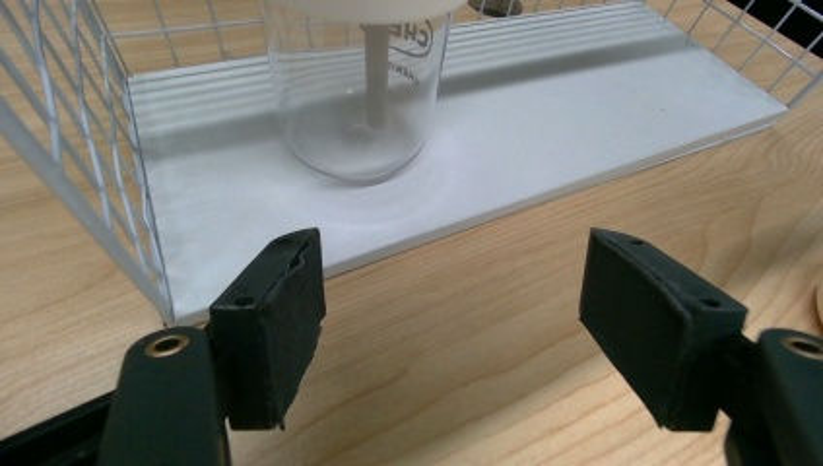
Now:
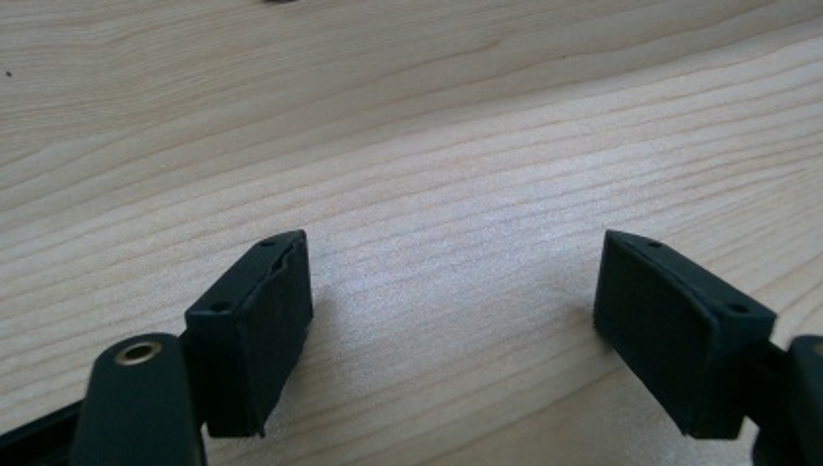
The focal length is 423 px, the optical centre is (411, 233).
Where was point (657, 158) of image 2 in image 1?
out of view
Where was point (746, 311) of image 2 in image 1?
on the gripper
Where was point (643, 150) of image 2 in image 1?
out of view
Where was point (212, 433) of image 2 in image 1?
on the gripper
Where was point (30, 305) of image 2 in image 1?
out of view
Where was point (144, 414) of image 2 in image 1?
on the gripper
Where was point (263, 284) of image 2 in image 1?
on the gripper
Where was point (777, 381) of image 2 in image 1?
on the gripper
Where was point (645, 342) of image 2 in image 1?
on the gripper
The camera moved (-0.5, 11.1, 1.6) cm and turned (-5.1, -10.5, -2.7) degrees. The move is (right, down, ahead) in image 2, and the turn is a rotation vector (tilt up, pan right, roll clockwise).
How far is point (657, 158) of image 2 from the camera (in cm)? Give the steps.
In image 1: out of view, so can't triangulate
Depth by eye ≈ 12.9 cm
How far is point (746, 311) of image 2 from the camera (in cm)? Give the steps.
In image 1: it moves with the camera, so can't triangulate
Depth by eye ≈ 6.1 cm
